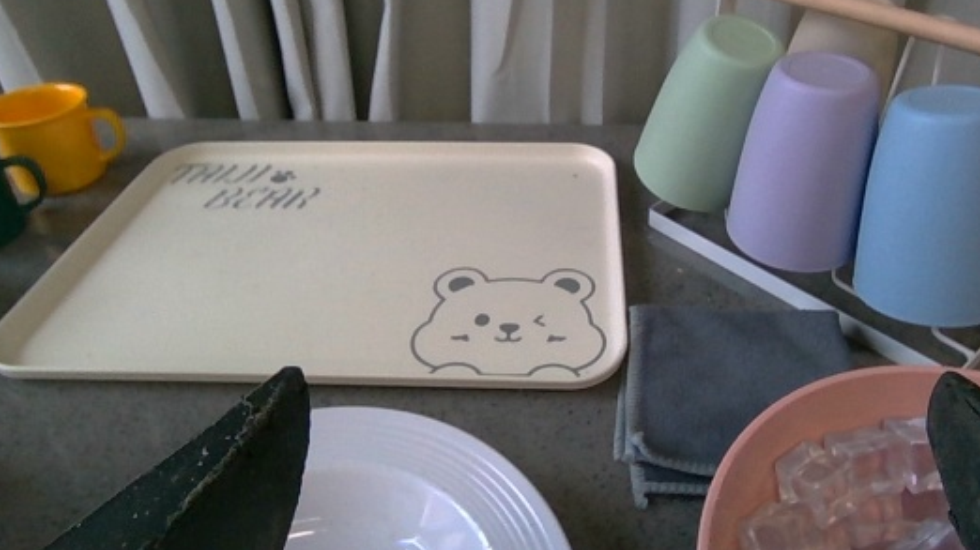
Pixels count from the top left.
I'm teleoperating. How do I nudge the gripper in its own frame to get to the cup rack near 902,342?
right by 0.189 metres / down by 0.203 metres / forward by 0.261 metres

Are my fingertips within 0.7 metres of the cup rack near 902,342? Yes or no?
yes

